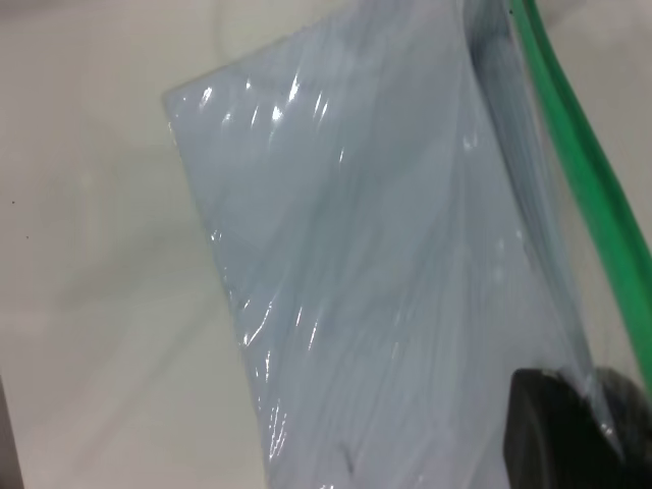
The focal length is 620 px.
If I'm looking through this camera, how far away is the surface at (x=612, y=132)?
Looks like 30.4 centimetres.

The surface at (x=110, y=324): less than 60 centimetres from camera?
yes

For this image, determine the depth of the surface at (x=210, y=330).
It's about 33.4 centimetres away.

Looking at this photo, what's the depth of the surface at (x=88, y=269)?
Approximately 35.7 centimetres.

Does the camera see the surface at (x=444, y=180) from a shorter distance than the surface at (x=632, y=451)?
no

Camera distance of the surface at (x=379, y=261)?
About 31.9 centimetres from the camera.

